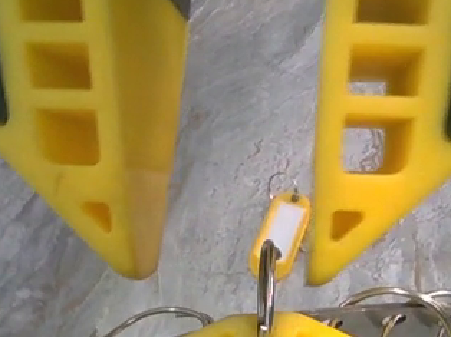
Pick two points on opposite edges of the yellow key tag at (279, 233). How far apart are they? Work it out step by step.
True size ≈ 2.1 cm
Opposite edges: (262, 227), (300, 242)
Apparent size = √((300 − 262)² + (242 − 227)²) = 41 px
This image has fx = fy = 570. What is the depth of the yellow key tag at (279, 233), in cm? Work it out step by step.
Depth = focal length × true size ÷ apparent size = 570 × 2.1 ÷ 41 = 29.2 cm
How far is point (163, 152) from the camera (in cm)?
11.7
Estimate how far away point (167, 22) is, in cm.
12.1
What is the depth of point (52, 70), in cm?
9.4
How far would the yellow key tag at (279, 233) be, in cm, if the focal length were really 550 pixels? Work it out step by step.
Depth = focal length × true size ÷ apparent size = 550 × 2.1 ÷ 41 = 28.2 cm
